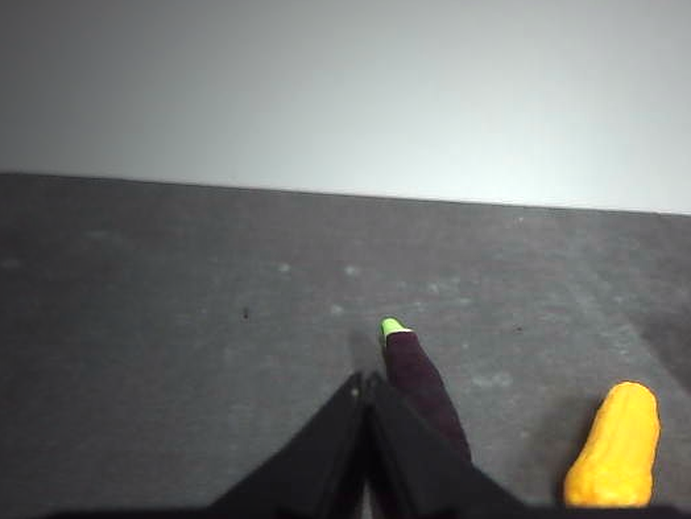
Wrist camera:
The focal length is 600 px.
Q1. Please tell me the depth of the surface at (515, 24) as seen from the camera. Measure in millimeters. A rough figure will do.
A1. Roughly 656 millimeters from the viewpoint.

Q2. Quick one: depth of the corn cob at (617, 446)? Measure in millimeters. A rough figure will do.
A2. Somewhere near 346 millimeters.

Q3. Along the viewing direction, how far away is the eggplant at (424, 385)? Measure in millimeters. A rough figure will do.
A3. 385 millimeters.

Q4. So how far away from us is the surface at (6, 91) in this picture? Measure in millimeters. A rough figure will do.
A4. That's 675 millimeters.

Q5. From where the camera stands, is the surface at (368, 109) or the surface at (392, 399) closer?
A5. The surface at (392, 399) sits closer.

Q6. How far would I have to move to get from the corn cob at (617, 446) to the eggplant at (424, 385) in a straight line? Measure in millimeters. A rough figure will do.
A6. Somewhere around 119 millimeters.

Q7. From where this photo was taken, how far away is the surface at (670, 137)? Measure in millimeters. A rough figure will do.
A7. Around 725 millimeters.

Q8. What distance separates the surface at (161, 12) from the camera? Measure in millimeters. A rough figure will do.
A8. I'd say 642 millimeters.

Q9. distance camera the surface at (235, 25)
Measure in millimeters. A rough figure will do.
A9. Somewhere near 649 millimeters.

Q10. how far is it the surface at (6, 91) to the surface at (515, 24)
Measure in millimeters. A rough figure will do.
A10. 561 millimeters

